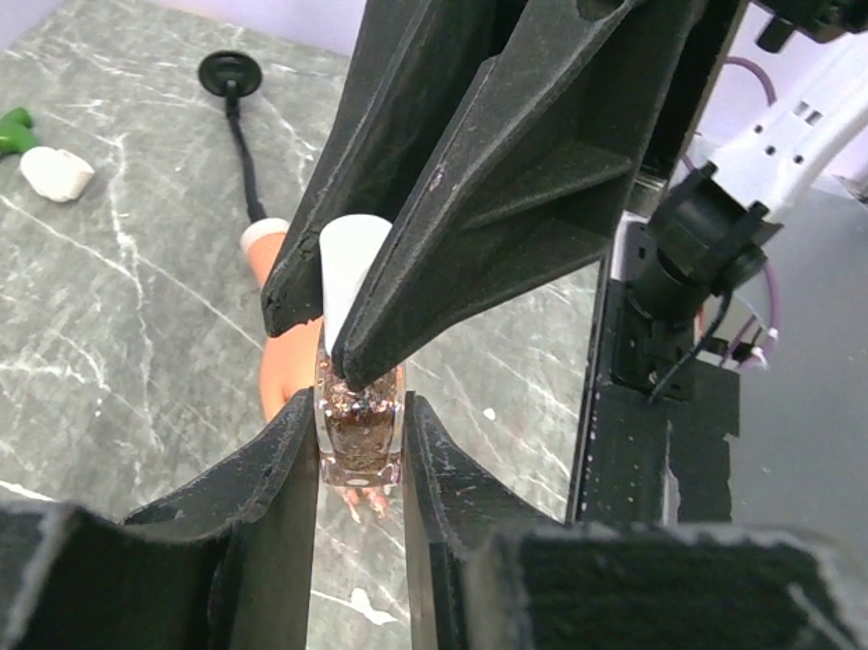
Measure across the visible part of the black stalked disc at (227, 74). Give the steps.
Physical size ≈ 6.4 cm
Opposite edges: (198, 74), (261, 74)
Size in pixels = 261 - 198 = 63 px
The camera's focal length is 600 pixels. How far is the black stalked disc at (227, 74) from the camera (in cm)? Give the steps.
Depth = focal length × physical size / size in pixels = 600 × 6.4 / 63 = 61.0 cm
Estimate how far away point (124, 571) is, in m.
0.037
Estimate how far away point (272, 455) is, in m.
0.099
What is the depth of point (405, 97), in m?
0.113
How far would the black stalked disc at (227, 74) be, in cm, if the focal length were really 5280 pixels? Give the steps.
Depth = focal length × physical size / size in pixels = 5280 × 6.4 / 63 = 536.4 cm
